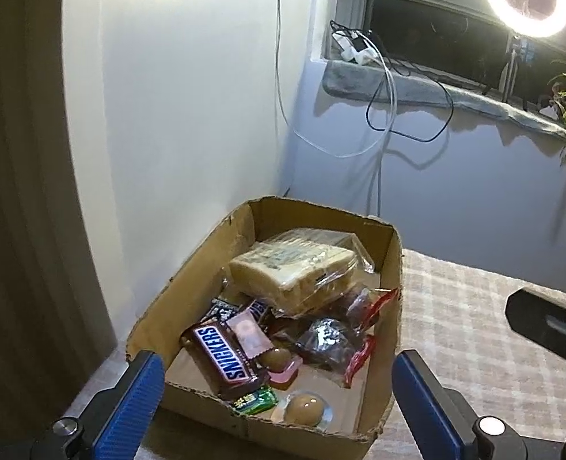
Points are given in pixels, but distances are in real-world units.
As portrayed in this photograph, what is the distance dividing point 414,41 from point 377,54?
73.3 cm

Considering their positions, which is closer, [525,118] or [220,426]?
[220,426]

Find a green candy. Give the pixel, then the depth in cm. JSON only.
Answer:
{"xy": [253, 399], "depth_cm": 22.8}

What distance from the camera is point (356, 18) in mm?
1252

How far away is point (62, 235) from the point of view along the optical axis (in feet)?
0.729

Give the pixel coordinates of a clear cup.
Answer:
(307, 409)

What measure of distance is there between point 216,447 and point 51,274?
0.642 feet

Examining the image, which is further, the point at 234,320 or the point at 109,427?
the point at 234,320

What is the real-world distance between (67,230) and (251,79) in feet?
1.140

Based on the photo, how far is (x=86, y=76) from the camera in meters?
0.180

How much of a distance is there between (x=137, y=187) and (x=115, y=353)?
142 millimetres

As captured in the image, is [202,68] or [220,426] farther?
[202,68]

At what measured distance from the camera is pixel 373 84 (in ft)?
2.334

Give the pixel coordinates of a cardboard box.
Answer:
(384, 331)

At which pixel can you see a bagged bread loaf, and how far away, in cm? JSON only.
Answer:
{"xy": [291, 270], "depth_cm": 26.8}

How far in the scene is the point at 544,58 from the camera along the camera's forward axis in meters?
1.071

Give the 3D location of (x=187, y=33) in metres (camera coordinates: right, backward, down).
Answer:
(-0.087, -0.287, -0.185)

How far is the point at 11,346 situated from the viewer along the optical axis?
275mm

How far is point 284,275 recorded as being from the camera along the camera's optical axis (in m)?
0.262

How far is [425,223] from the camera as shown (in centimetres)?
82.1

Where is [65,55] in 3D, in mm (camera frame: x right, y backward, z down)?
(-122, -156, -102)
